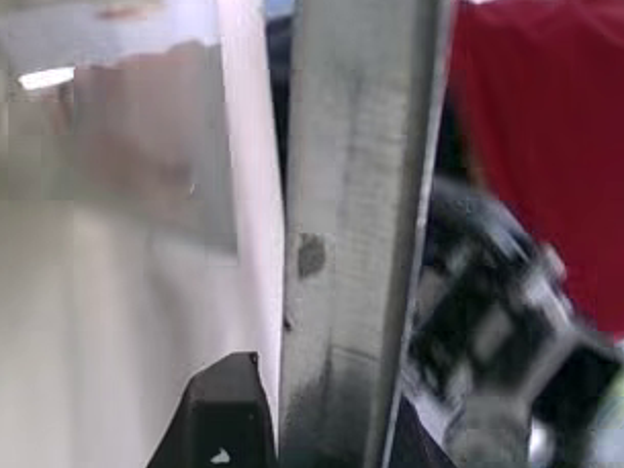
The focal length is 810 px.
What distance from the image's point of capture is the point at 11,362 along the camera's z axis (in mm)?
192

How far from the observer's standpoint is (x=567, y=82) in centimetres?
94.5

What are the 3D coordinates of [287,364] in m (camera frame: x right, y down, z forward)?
(-0.002, 0.010, 0.062)

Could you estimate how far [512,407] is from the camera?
30.8cm

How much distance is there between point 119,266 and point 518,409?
0.512ft

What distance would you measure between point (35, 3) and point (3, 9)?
21 mm

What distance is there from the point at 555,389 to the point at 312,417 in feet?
0.853

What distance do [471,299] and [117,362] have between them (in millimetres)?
137

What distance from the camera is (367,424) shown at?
61 millimetres

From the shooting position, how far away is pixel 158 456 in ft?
0.239

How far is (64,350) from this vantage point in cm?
22.7

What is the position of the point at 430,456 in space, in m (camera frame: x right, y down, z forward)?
(0.011, 0.020, 0.074)

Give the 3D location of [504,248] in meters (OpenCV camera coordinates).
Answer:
(0.072, 0.006, 0.321)

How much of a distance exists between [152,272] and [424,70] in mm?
277

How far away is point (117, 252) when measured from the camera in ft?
0.930

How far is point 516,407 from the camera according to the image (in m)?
0.307

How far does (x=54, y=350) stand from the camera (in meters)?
0.219

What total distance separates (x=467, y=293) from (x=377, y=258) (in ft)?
0.875

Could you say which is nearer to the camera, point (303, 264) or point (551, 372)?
point (303, 264)
